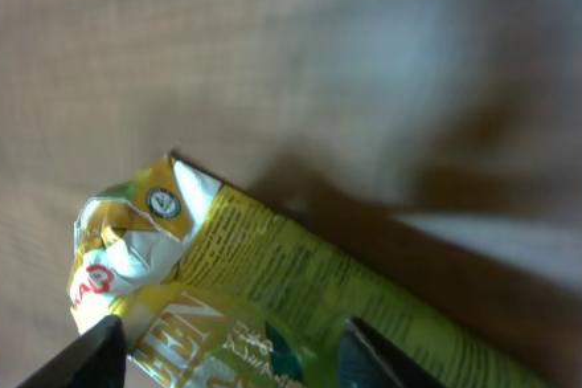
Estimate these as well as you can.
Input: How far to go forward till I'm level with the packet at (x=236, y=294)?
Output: 15 mm
